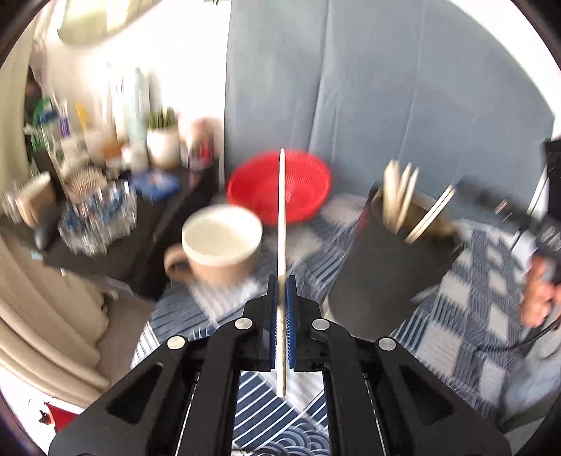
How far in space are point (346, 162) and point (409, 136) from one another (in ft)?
0.526

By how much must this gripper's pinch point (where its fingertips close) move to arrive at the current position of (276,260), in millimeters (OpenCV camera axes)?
(-5, 13, 188)

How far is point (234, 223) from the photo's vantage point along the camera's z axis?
0.946 feet

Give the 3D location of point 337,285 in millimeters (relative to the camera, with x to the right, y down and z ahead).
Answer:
(63, 62, 227)

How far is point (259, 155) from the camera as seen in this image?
1.448 feet

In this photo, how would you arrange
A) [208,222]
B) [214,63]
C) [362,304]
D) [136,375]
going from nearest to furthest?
[136,375] < [362,304] < [208,222] < [214,63]

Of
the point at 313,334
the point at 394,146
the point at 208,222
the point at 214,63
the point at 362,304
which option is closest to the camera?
the point at 313,334

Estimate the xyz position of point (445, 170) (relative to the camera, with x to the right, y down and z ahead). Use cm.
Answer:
(41.6, -14.5, 41.0)

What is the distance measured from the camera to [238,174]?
396 mm

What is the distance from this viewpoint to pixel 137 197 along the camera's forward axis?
0.288 m

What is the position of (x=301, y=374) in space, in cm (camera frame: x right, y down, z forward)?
(2.3, 15.4, 19.0)

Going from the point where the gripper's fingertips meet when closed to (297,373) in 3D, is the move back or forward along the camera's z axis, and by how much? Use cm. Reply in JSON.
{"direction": "forward", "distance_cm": 6.0}

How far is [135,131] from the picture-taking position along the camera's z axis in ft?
1.135

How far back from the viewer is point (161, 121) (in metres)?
0.346

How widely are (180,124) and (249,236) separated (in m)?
0.262

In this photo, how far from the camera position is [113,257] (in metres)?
0.192

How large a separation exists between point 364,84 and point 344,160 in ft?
0.567

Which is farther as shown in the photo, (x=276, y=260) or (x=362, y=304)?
(x=276, y=260)

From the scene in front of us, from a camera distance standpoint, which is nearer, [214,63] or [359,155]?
[214,63]

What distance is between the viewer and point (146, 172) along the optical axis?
34.3 centimetres

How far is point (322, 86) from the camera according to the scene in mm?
341

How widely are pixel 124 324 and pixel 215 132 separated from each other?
1.038 meters

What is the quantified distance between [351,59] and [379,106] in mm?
111

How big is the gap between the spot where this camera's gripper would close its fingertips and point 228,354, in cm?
7.3

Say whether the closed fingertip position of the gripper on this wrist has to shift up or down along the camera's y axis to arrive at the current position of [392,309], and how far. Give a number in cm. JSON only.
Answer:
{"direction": "down", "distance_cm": 4.0}

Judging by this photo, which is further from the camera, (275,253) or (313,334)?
(275,253)

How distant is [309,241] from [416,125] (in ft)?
1.130
